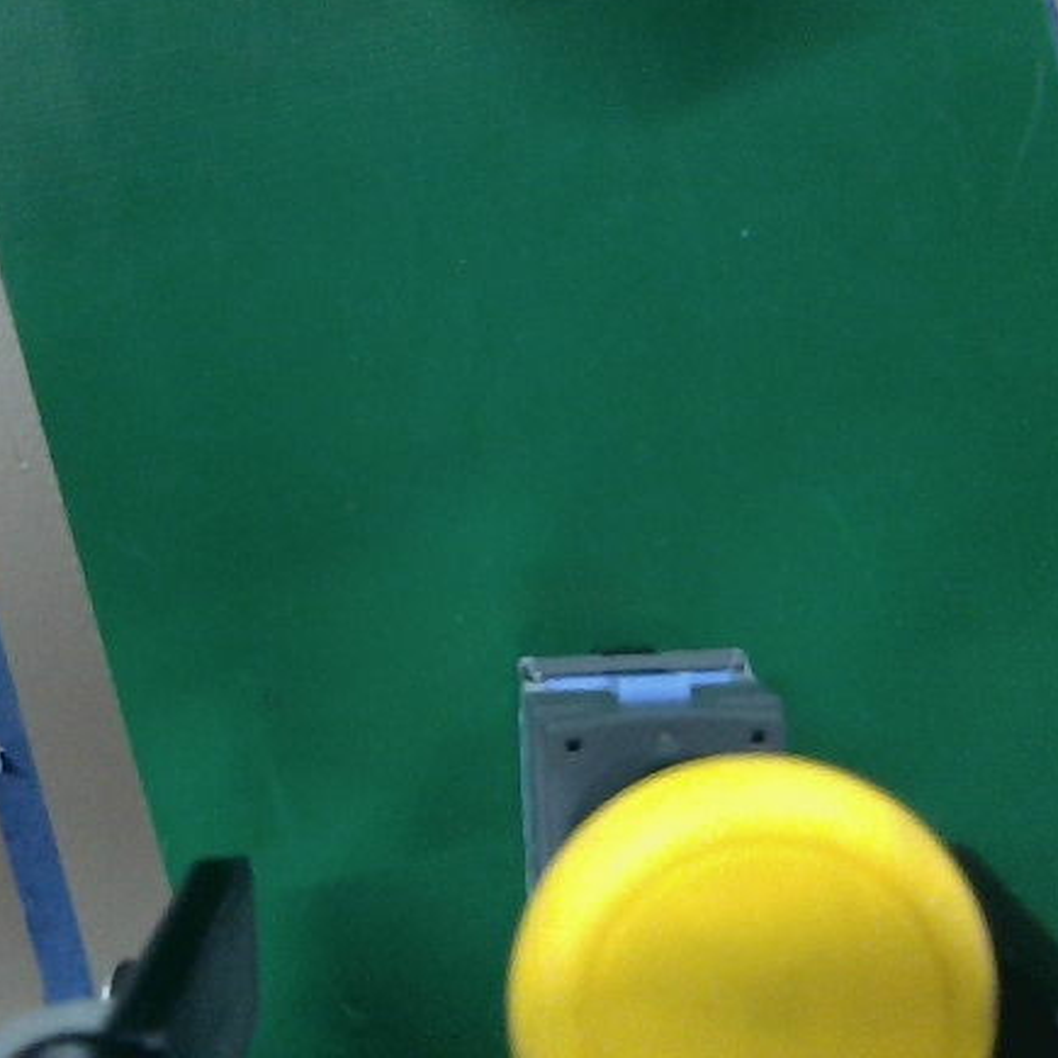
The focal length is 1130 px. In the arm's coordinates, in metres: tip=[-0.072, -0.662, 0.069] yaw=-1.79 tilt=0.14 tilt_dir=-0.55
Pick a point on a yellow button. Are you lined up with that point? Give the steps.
Yellow button: pixel (755, 905)
Where the gripper would land: (574, 881)
Gap right in the image ~ 0.009 m
Gap up in the image ~ 0.017 m (as if seen from straight overhead; perspective puts the point's pixel below the landing spot)
Image right, in the arm's axes = (cos(yaw), sin(yaw)) = (cos(-1.79), sin(-1.79)) = (-0.217, -0.976)
Image up, in the arm's axes = (-sin(yaw), cos(yaw)) = (0.976, -0.217)
Move = gap right * image right + gap up * image up = 0.009 * (-0.217, -0.976) + 0.017 * (0.976, -0.217) = (0.015, -0.012) m
Target = tip + move = (-0.072, -0.662) + (0.015, -0.012) = (-0.057, -0.674) m
Length of the move = sqrt(0.015**2 + (-0.012)**2) = 0.019 m
Lined up (within 0.02 m)? 0.019 < 0.02, so yes
